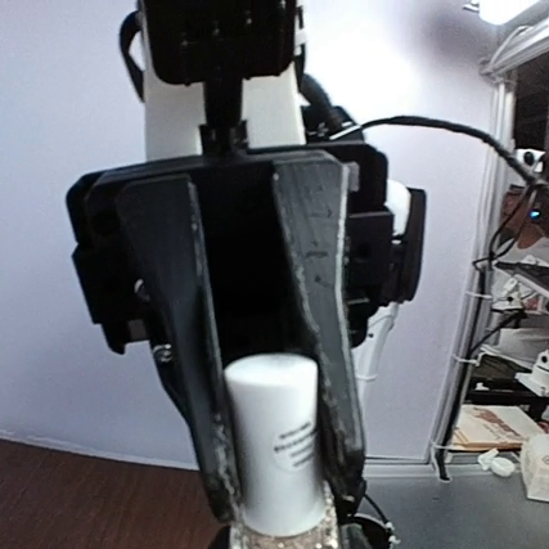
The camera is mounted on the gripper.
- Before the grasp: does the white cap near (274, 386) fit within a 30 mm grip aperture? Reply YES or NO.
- YES
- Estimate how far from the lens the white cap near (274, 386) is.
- It's roughly 6.6 cm from the lens.
